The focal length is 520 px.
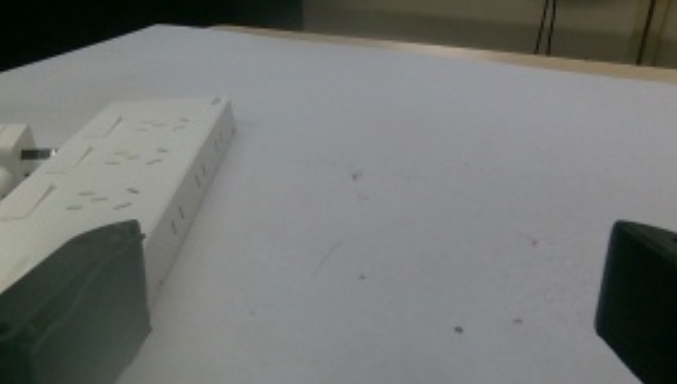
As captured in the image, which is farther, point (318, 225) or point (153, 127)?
point (153, 127)

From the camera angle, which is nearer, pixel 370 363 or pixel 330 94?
pixel 370 363

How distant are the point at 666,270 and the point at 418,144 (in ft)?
0.79

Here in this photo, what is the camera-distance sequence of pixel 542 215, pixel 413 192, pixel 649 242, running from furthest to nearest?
pixel 413 192
pixel 542 215
pixel 649 242

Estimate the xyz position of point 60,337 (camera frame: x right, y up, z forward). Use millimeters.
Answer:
(-36, -19, 65)

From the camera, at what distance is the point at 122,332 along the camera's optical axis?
83 millimetres

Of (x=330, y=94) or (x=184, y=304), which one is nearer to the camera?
(x=184, y=304)

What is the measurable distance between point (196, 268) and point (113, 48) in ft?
1.50

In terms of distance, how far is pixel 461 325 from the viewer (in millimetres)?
188

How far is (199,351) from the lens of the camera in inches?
7.27

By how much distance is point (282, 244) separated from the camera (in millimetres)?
239

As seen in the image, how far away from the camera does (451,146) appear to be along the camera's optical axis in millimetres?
313

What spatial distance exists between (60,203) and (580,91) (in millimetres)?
336

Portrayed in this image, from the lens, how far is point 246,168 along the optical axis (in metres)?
0.31

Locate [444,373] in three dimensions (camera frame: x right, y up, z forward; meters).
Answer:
(0.035, -0.060, 0.170)

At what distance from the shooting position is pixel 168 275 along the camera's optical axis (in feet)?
0.73

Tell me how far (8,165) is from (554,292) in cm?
28.4

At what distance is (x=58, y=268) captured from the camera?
7.5cm

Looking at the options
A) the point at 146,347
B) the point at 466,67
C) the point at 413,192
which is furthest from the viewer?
the point at 466,67

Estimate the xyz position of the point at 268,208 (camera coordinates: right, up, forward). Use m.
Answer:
(-0.037, -0.009, 0.267)

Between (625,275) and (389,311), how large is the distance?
116mm

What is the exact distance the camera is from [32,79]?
0.51 m

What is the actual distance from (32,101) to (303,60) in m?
0.24
